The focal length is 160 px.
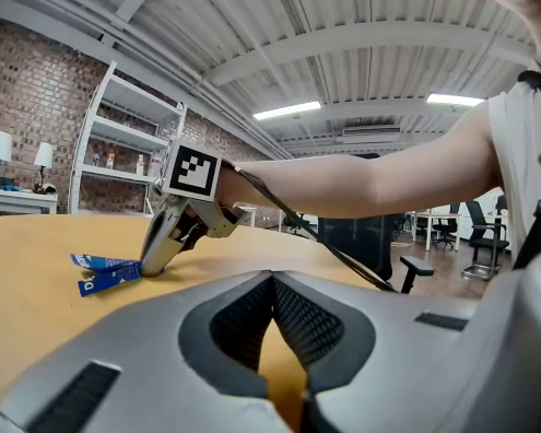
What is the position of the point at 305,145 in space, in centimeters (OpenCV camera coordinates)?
(101.0, -197.2, 434.8)

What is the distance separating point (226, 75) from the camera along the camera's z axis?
5.647ft

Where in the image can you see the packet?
[107,272]

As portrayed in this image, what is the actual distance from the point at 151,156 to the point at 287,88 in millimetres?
2331

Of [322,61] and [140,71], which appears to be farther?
[322,61]

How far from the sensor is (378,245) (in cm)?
84.0

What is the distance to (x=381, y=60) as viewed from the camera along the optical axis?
4.569ft

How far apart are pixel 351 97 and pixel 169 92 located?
10.146ft

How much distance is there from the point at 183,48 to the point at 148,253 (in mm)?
2708

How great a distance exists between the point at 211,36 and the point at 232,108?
129.7cm

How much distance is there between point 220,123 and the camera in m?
2.68

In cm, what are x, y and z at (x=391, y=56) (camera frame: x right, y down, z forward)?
(166.3, -201.5, 126.0)

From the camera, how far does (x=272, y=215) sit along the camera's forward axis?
15.922 feet

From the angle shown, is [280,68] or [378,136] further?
[378,136]

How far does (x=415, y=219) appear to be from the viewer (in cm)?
315.7

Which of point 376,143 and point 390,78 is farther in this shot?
point 376,143

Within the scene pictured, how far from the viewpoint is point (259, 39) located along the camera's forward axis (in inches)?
53.01

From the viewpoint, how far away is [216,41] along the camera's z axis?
130.2 cm
